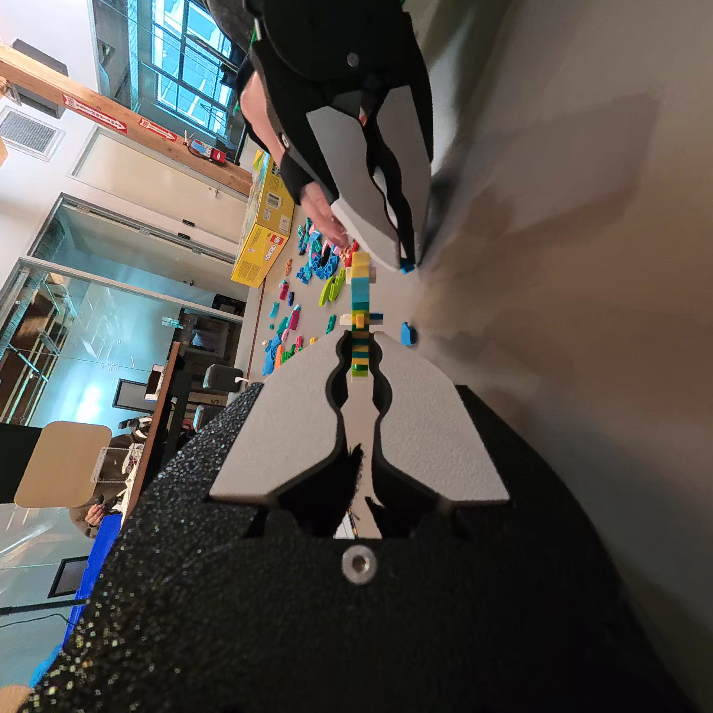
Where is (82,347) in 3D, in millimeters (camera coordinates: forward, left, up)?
(3201, 2926, 93)

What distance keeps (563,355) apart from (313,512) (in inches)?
3.96

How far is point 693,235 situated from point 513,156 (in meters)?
0.092

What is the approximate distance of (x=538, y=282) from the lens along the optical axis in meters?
0.123

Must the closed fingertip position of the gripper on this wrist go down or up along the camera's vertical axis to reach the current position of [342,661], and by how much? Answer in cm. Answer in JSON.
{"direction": "down", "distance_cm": 5.0}

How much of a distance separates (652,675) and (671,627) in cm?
5.3

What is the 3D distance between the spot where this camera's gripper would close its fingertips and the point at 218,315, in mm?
4363

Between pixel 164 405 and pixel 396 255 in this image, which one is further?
pixel 164 405

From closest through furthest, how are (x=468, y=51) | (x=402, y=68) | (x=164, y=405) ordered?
(x=402, y=68) → (x=468, y=51) → (x=164, y=405)

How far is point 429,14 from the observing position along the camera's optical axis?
0.870 feet

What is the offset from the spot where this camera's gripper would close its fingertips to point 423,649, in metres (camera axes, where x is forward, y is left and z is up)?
(-0.103, -0.009, -0.050)

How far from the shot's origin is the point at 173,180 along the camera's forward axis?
14.137 feet

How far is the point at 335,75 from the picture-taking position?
0.483 ft

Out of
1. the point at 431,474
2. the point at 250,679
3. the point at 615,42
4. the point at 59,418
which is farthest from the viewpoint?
the point at 59,418

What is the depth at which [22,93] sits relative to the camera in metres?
3.441

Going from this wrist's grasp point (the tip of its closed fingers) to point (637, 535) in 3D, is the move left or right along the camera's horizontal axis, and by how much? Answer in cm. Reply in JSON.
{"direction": "right", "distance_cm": 7.7}

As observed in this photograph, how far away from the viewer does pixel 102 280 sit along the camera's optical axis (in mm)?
3403

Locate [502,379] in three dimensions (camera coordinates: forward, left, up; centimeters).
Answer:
(12.7, -6.2, -1.0)

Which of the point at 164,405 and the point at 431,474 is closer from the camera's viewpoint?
the point at 431,474

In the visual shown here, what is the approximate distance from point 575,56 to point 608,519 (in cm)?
18.9

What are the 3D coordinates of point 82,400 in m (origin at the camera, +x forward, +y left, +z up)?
(3.065, 2.802, -0.447)

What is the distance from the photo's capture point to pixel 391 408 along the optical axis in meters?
0.086

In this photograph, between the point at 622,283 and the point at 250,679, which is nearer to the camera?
the point at 250,679

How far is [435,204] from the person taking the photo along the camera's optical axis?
194 millimetres

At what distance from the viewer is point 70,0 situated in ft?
9.977

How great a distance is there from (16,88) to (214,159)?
2.575 m

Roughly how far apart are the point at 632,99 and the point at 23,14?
5.830 metres
